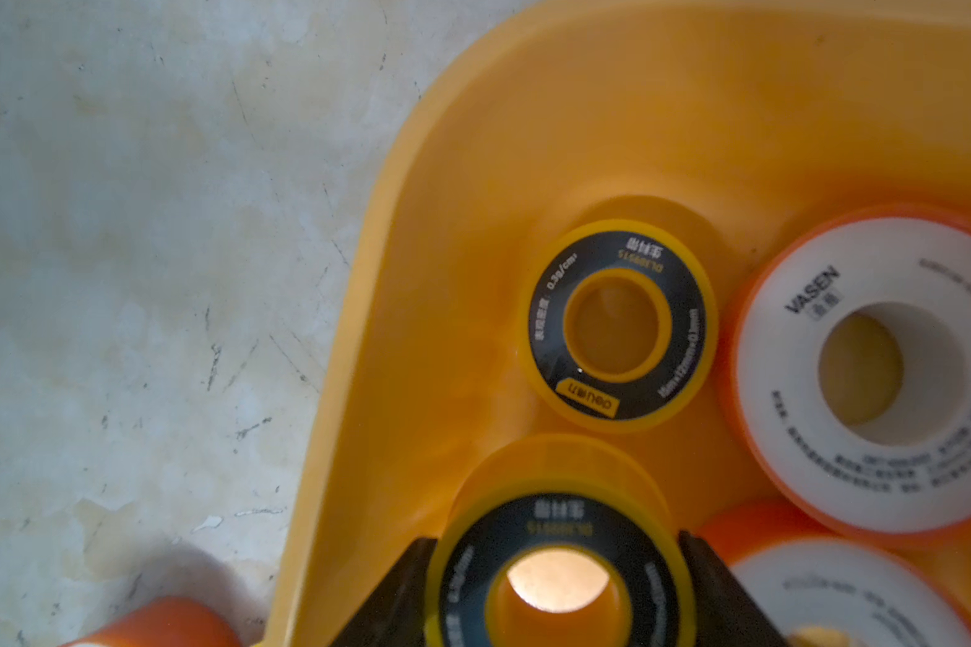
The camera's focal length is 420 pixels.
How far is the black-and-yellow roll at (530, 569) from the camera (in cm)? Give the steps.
Actual span ≈ 4.7 cm
Edge pixels: (429, 569), (686, 569)
Span in the image = 686 - 429 = 257 px
Distance from the camera = focal length · actual span / span in the image = 420 · 4.7 / 257 = 7.7 cm
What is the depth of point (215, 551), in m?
0.15
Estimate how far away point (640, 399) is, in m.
0.11
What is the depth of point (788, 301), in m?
0.10
